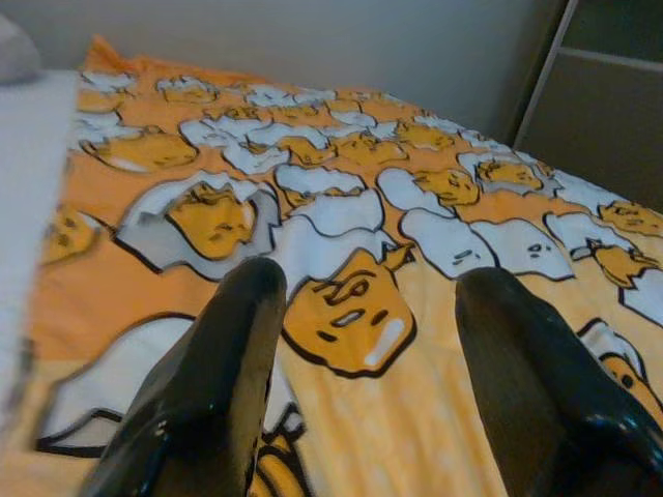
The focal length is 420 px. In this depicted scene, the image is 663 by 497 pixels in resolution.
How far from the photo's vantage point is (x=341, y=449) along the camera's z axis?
228mm

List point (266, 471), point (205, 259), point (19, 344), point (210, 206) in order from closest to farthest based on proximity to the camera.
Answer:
1. point (266, 471)
2. point (19, 344)
3. point (205, 259)
4. point (210, 206)

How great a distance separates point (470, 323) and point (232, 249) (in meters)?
0.317

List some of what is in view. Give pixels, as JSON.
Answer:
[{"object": "grey wall", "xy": [312, 47]}, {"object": "dark cupboard", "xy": [611, 104]}]

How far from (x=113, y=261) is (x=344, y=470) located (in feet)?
0.820

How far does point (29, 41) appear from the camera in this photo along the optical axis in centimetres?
78.7

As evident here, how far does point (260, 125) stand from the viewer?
736 mm

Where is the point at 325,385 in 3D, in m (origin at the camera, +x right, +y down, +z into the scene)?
(-0.004, 0.086, 0.265)

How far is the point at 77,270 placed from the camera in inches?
13.12

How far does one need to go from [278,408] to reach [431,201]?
37.5 cm

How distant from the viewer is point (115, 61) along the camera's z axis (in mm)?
927

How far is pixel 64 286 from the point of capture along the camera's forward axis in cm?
31.7

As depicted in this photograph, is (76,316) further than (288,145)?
No

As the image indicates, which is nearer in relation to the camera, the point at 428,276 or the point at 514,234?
the point at 428,276

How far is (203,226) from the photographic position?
0.414 m

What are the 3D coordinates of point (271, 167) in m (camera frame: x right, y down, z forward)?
(-0.084, -0.113, 0.581)

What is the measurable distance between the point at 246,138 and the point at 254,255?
34.6cm

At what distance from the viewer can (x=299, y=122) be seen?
792 millimetres
